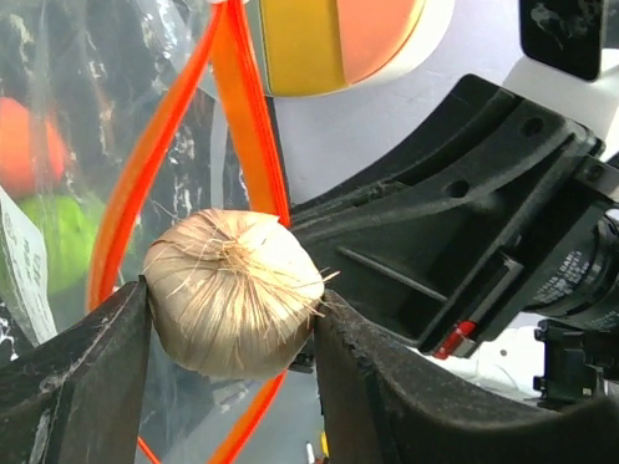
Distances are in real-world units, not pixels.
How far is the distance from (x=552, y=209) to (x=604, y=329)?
0.103 meters

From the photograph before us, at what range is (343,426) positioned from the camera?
0.101m

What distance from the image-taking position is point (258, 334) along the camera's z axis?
128 millimetres

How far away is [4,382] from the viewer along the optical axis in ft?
0.244

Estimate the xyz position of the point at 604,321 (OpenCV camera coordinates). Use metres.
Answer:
(0.135, 0.041, 0.267)

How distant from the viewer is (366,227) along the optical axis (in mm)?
196

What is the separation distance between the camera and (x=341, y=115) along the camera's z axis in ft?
2.515

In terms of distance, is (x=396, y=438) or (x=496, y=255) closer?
(x=396, y=438)

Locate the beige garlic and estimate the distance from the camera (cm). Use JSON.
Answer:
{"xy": [233, 291], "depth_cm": 12.8}

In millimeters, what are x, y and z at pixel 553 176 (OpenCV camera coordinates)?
(83, -19, 196)

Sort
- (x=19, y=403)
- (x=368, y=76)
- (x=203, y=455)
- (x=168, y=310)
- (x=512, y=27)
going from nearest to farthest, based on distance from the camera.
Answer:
(x=19, y=403) → (x=168, y=310) → (x=368, y=76) → (x=203, y=455) → (x=512, y=27)

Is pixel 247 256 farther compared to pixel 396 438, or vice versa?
pixel 247 256

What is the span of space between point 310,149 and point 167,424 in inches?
16.85

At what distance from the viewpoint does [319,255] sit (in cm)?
19.6

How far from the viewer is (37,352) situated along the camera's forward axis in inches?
3.54

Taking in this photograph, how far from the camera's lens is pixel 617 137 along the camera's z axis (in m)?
0.205

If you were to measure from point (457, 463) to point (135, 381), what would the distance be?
0.269 ft

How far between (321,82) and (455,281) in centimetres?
33.6
